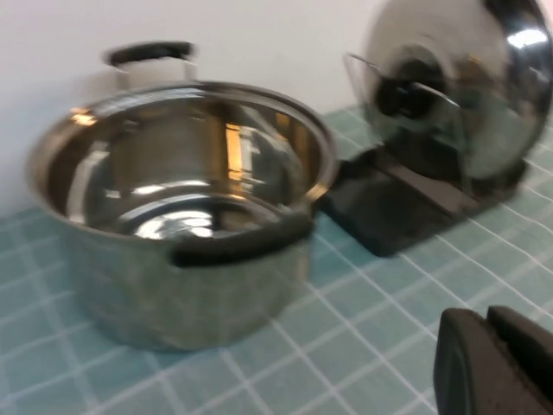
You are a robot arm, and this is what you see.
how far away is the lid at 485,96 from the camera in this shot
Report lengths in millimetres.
453mm
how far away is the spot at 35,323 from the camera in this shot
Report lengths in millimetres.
432mm
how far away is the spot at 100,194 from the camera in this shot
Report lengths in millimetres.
472mm
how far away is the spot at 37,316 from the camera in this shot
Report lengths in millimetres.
439mm
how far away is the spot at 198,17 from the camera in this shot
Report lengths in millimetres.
540mm
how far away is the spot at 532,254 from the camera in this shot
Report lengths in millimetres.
515mm
